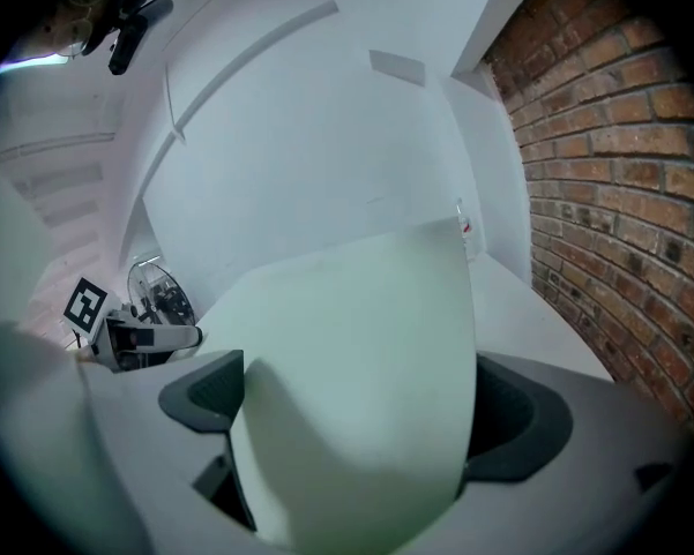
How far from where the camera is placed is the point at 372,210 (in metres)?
0.740

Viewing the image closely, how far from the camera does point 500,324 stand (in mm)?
301

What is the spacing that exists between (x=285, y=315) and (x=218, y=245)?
4.208 ft

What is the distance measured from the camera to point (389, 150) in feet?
2.018

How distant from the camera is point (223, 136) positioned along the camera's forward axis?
70.6 centimetres

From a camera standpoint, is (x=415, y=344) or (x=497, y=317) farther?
(x=497, y=317)

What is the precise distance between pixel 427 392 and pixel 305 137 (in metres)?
0.936

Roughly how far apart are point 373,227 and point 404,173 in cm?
27.2

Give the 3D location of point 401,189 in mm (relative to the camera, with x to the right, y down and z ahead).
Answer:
(231, -370, 673)

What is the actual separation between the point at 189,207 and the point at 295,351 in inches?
60.17

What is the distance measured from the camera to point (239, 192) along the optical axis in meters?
0.839

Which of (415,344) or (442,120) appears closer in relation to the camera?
(415,344)

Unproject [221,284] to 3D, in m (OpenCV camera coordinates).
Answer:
(-0.996, 0.062, 1.208)

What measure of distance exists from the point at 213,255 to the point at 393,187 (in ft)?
4.205

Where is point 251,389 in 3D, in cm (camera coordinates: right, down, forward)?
(-5.4, 6.4, 8.2)

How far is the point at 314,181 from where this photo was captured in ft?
2.428

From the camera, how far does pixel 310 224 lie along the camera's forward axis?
835 millimetres

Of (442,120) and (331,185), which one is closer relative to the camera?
(442,120)

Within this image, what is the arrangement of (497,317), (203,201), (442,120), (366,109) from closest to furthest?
(497,317) < (442,120) < (366,109) < (203,201)

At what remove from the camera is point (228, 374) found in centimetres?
6.8

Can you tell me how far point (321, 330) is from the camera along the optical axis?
9.8cm

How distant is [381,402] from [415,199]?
2.545 feet

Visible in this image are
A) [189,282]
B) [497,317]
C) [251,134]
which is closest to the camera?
[497,317]
